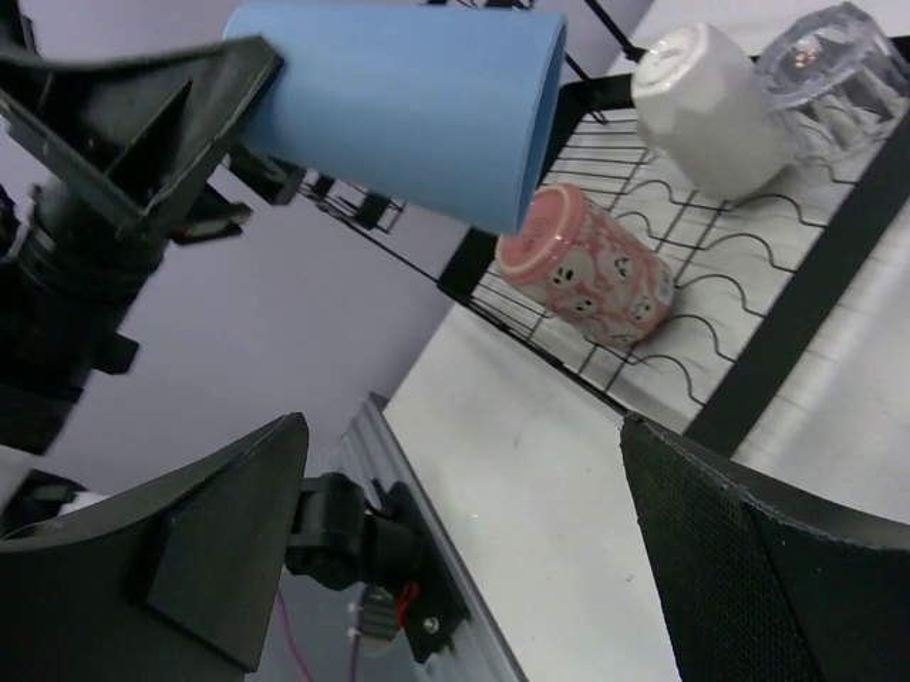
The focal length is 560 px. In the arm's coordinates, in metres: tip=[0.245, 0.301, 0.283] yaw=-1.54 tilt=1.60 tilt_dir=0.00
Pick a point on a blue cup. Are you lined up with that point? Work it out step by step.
Blue cup: at (421, 105)
Going straight down, the gripper lands at: (851, 623)
Error right in the picture ≈ 0.019 m, after correcting for the viewing angle (in raw pixels, the point is left of the landing spot)
Error up in the picture ≈ 0.101 m
Picture right, in the arm's axes = (cos(yaw), sin(yaw)) = (cos(-1.54), sin(-1.54)) = (0.031, -1.000)
Picture up, in the arm's axes = (-sin(yaw), cos(yaw)) = (1.000, 0.031)
Move = error right * picture right + error up * picture up = 0.019 * (0.031, -1.000) + 0.101 * (1.000, 0.031) = (0.102, -0.016) m
Goal = tip + move = (0.245, 0.301) + (0.102, -0.016) = (0.347, 0.285) m
Length of the move = sqrt(0.102^2 + (-0.016)^2) = 0.103 m
Lined up (within 0.02 m)? 0.103 >= 0.02, so no
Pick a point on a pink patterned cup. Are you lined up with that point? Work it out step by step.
Pink patterned cup: at (573, 259)
Going straight down, the gripper lands at: (851, 623)
Error right in the picture ≈ -0.038 m
Error up in the picture ≈ 0.216 m
Picture right, in the arm's axes = (cos(yaw), sin(yaw)) = (cos(-1.54), sin(-1.54)) = (0.031, -1.000)
Picture up, in the arm's axes = (-sin(yaw), cos(yaw)) = (1.000, 0.031)
Move = error right * picture right + error up * picture up = -0.038 * (0.031, -1.000) + 0.216 * (1.000, 0.031) = (0.215, 0.045) m
Goal = tip + move = (0.245, 0.301) + (0.215, 0.045) = (0.460, 0.346) m
Length of the move = sqrt(0.215^2 + 0.045^2) = 0.220 m
Lined up (within 0.02 m)? 0.220 >= 0.02, so no
